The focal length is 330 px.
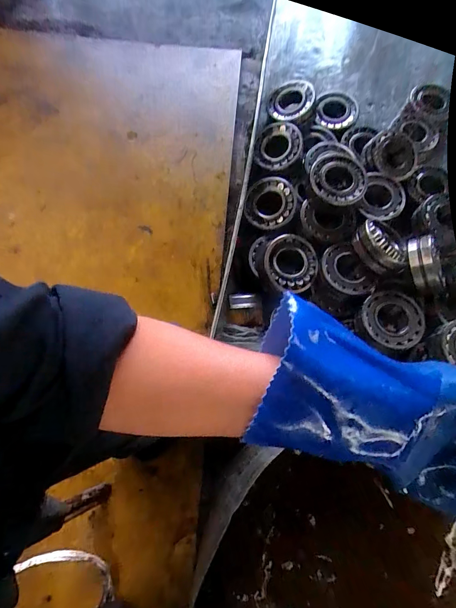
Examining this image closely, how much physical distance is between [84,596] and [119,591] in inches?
2.91

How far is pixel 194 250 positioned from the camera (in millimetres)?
847

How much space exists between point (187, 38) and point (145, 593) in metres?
1.457

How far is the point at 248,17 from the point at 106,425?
1502mm

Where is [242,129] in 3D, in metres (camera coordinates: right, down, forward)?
(0.042, -0.507, 0.952)

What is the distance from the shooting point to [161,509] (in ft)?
2.280

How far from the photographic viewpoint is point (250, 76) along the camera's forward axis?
1.003 meters

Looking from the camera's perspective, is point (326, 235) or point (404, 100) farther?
point (404, 100)

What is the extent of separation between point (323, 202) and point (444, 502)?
1.786 ft

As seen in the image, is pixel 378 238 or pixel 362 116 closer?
pixel 378 238

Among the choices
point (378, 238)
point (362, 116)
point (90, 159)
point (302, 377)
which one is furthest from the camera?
point (90, 159)

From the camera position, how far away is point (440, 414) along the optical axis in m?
0.224

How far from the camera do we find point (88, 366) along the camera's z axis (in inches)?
9.58

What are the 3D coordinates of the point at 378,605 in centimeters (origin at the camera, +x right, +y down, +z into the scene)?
(17.6, 35.2, 38.1)

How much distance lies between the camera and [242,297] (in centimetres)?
66.9

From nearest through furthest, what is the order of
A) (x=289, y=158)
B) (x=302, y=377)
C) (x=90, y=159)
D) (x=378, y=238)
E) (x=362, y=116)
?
(x=302, y=377) < (x=378, y=238) < (x=289, y=158) < (x=362, y=116) < (x=90, y=159)

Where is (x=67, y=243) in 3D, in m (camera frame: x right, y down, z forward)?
(-0.429, -0.161, 0.871)

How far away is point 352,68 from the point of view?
0.898 m

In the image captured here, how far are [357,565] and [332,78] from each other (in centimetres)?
105.5

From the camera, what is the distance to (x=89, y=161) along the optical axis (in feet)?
3.098

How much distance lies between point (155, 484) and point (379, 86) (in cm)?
113.1

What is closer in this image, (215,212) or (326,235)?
(326,235)

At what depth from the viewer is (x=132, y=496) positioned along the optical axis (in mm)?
705
